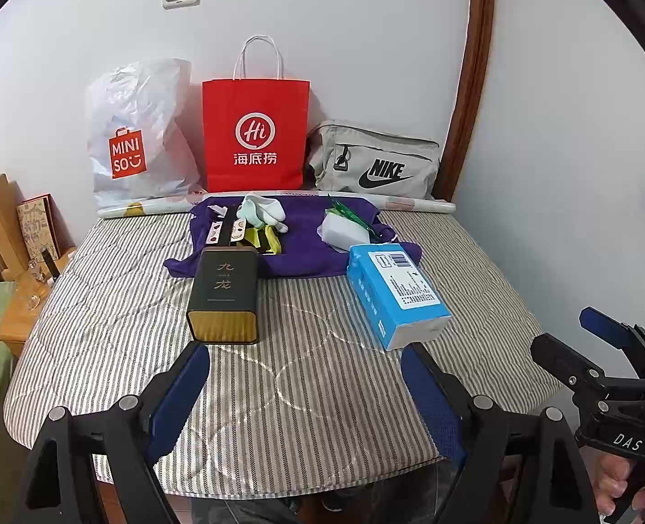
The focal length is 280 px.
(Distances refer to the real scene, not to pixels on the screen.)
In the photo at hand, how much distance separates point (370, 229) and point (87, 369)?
1.634 ft

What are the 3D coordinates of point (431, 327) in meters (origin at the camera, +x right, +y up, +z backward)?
(0.140, -0.083, -0.332)

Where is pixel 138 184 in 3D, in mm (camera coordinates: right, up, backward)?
(-379, 165, -471)

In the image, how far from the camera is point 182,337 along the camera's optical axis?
309 millimetres

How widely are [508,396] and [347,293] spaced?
295mm

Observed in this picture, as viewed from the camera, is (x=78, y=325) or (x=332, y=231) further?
(x=332, y=231)

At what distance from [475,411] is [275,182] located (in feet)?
2.039

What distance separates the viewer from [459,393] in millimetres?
76

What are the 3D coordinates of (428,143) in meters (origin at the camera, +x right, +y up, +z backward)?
(0.286, 0.315, -0.659)

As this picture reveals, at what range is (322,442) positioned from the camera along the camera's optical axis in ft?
0.791

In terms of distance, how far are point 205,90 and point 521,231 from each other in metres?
0.815

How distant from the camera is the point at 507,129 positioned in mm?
577

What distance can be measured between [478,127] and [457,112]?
80mm

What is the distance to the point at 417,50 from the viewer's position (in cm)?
57.7

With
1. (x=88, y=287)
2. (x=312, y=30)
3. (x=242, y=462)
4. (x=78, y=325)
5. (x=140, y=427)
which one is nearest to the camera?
(x=140, y=427)

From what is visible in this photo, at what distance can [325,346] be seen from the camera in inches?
13.24

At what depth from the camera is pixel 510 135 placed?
1.884 ft

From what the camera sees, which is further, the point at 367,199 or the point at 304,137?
the point at 367,199

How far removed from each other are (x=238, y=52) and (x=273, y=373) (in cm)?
66.6

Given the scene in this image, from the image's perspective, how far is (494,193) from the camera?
674 mm

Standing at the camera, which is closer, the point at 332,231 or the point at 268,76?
the point at 332,231

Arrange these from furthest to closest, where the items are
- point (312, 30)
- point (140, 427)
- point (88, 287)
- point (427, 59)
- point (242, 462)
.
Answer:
point (427, 59) → point (312, 30) → point (88, 287) → point (242, 462) → point (140, 427)

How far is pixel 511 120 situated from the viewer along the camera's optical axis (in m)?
0.554
